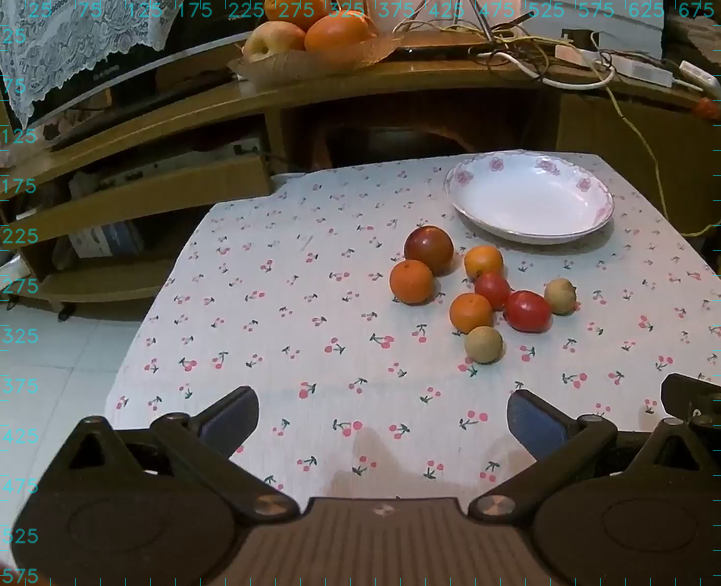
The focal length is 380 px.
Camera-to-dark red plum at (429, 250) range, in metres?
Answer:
0.310 meters
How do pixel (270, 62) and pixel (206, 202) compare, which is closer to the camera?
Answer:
Pixel (270, 62)
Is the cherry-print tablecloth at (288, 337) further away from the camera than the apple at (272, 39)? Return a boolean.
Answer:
False
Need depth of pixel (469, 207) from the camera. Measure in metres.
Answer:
0.379 meters
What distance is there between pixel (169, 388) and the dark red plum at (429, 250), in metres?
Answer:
0.238 meters
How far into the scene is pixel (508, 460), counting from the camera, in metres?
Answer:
0.197 meters
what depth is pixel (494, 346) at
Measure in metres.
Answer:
0.245 meters
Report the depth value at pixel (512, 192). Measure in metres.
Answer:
0.399 meters
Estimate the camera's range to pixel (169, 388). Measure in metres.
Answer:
0.264 meters
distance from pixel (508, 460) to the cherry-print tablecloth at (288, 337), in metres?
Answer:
0.186 meters
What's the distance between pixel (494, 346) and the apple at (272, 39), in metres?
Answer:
0.427 meters
